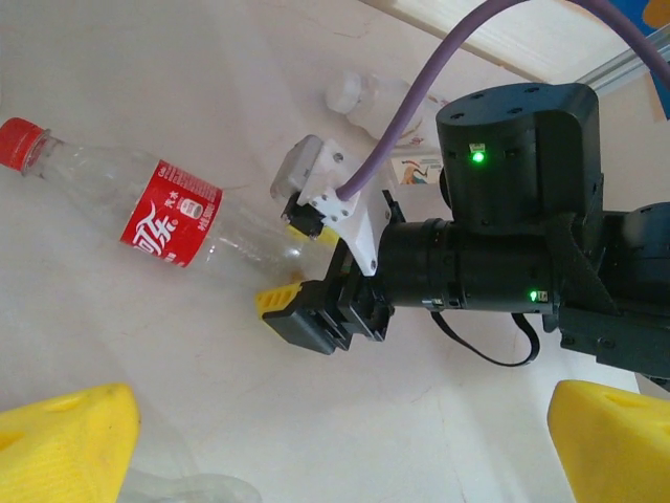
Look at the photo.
[request] Need depth of the spot at (195, 146) from the camera. Reply in plain English.
[reply] The camera is separated from the spot at (195, 146) by 13.5 inches.
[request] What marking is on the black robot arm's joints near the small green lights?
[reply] Small pale square labels
[request] Distance from camera: which is greater, the spot at (296, 482) or the red label at (173, 221)? Reply in plain English.
[reply] Of the spot at (296, 482) and the red label at (173, 221), the one with the larger depth is the spot at (296, 482).
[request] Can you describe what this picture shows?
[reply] A black robot arm with a purple cable reaches its gripper toward the base of a clear plastic bottle lying on a pale surface, while yellow fingers show at the lower edges.
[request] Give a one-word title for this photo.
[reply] Robotics
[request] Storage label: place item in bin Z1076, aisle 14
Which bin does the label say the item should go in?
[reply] The item should go in bin Z1076.
